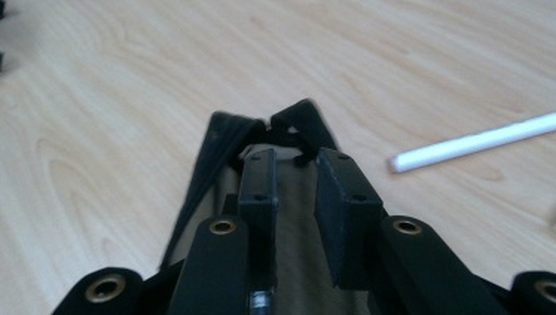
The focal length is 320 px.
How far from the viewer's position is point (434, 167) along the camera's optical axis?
0.231 m

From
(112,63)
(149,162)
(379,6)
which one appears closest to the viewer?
(149,162)

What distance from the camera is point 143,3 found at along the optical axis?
35.0 cm

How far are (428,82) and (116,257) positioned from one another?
272 mm

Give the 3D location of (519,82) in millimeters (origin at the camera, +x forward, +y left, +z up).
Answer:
(268, -194, 60)

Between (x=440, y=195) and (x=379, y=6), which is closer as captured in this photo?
(x=440, y=195)

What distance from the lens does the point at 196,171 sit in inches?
6.40

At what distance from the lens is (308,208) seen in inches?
8.62

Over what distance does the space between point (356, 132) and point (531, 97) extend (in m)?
0.141

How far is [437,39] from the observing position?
0.299 m

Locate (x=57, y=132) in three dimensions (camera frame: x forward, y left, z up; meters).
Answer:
(0.263, 0.186, 0.021)

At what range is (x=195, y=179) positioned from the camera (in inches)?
6.20

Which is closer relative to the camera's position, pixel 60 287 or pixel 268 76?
pixel 60 287

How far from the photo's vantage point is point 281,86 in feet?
0.909

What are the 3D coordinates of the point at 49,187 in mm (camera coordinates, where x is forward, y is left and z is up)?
(235, 173, -23)

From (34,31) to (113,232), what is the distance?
0.267 m

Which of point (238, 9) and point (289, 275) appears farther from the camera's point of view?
point (238, 9)

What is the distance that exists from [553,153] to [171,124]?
0.926ft

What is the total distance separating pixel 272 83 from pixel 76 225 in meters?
0.186

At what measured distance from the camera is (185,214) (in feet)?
0.430

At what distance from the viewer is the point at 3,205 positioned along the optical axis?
0.752 feet

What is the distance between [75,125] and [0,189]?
72 millimetres

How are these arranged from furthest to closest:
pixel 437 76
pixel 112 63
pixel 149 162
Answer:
1. pixel 112 63
2. pixel 437 76
3. pixel 149 162
